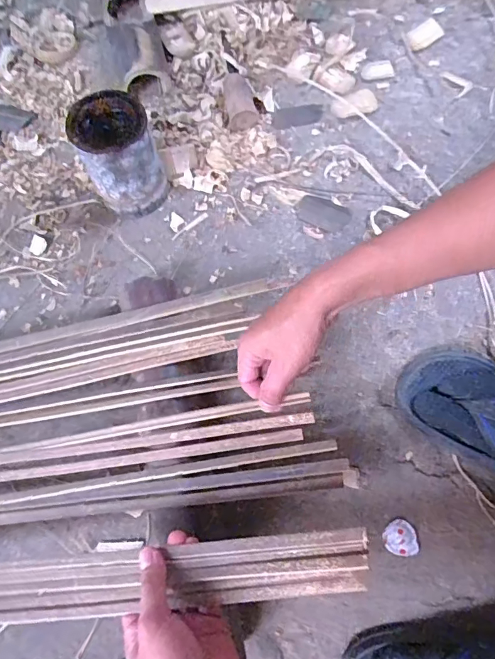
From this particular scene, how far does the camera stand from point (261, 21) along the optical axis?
743 mm

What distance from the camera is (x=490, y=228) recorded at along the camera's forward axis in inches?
13.68

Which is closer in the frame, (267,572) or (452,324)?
(267,572)

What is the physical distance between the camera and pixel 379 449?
0.55 m

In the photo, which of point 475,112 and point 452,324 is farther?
point 475,112

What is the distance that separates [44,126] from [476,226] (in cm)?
67.1

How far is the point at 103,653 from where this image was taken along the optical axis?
0.50 meters

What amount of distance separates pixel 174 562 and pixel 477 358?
41.8 centimetres

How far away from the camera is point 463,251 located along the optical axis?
0.36 meters

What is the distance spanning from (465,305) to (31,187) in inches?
25.35

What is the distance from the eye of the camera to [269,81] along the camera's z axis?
2.407ft

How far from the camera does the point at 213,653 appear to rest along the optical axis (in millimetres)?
362

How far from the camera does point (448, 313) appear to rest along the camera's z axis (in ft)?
1.96

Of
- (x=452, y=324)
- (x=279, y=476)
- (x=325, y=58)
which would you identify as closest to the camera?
(x=279, y=476)

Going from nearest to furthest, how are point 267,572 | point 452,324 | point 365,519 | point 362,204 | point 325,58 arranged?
point 267,572 < point 365,519 < point 452,324 < point 362,204 < point 325,58

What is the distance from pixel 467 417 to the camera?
1.683ft

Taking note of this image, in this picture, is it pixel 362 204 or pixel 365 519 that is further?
pixel 362 204

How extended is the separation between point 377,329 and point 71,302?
417 mm

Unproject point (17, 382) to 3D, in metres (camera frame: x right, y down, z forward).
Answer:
(-0.270, 0.063, 0.537)

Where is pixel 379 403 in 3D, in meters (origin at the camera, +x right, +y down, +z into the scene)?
(0.166, 0.094, 0.573)

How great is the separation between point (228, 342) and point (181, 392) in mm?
77

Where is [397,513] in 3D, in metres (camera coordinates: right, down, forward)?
(0.173, 0.212, 0.525)

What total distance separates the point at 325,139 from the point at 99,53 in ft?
1.32
